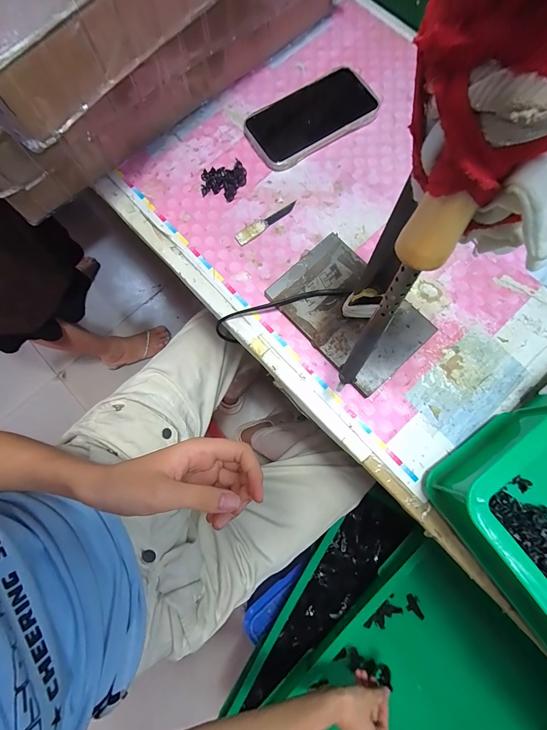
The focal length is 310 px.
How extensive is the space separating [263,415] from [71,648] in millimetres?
760

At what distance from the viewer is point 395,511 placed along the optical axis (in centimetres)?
62.7

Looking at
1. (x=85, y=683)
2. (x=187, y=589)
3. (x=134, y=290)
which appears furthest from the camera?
(x=134, y=290)

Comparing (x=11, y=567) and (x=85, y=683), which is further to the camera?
(x=85, y=683)

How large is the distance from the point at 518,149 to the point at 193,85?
15.95 inches

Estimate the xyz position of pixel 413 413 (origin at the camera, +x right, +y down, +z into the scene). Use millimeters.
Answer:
(136, 47, 300)

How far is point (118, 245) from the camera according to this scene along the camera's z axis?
1.17 metres

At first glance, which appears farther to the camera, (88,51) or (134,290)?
(134,290)

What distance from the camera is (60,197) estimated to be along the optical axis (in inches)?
12.98

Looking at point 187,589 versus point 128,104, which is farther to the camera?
point 187,589

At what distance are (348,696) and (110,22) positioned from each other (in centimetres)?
76.7

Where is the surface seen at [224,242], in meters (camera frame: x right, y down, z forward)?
(-0.054, -0.136, 0.341)

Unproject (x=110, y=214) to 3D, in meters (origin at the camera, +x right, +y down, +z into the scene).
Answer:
(-0.584, -0.539, 1.102)

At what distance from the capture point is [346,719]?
408 mm

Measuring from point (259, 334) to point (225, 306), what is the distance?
0.161ft

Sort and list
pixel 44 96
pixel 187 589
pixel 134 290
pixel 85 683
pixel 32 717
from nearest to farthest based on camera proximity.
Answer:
pixel 32 717
pixel 44 96
pixel 85 683
pixel 187 589
pixel 134 290

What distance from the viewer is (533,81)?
0.08m

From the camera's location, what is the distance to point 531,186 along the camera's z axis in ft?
0.33

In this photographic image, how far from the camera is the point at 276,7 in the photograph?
13.41 inches

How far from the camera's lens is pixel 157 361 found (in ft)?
1.73

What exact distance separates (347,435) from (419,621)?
0.54 m

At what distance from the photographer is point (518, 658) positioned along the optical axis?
0.54 m

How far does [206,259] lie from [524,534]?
0.39 m
